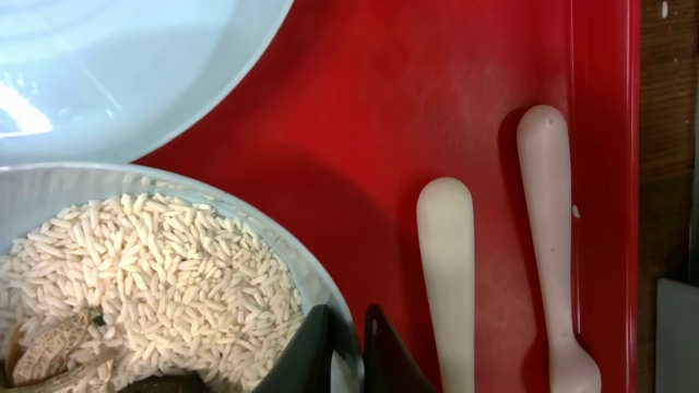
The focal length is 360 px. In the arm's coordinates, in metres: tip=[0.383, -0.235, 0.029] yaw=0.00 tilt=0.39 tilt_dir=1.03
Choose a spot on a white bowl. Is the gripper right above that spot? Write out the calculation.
White bowl: pixel (286, 247)
Spot straight below the gripper: (327, 278)
Gap right in the image ≈ -0.014 m
Gap up in the image ≈ 0.014 m
Image right, in the arm's axes = (cos(yaw), sin(yaw)) = (cos(0.00), sin(0.00)) = (1.000, 0.000)
Image up, in the arm's axes = (-sin(yaw), cos(yaw)) = (0.000, 1.000)
Move = gap right * image right + gap up * image up = -0.014 * (1.000, 0.000) + 0.014 * (0.000, 1.000) = (-0.014, 0.014) m
Goal = tip + move = (0.383, -0.235) + (-0.014, 0.014) = (0.369, -0.221) m
Distance to move = sqrt((-0.014)^2 + 0.014^2) = 0.01980 m
Lined up (within 0.02 m)? 0.01980 < 0.02, so yes
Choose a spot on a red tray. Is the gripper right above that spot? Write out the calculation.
Red tray: pixel (437, 97)
Spot straight below the gripper: (327, 278)
Gap right in the image ≈ 0.041 m
Gap up in the image ≈ 0.066 m
Image right, in the arm's axes = (cos(yaw), sin(yaw)) = (cos(0.00), sin(0.00)) = (1.000, 0.000)
Image up, in the arm's axes = (-sin(yaw), cos(yaw)) = (0.000, 1.000)
Move = gap right * image right + gap up * image up = 0.041 * (1.000, 0.000) + 0.066 * (0.000, 1.000) = (0.041, 0.066) m
Goal = tip + move = (0.383, -0.235) + (0.041, 0.066) = (0.424, -0.169) m
Distance to move = sqrt(0.041^2 + 0.066^2) = 0.078 m
Lined up (within 0.02 m)? 0.078 >= 0.02, so no
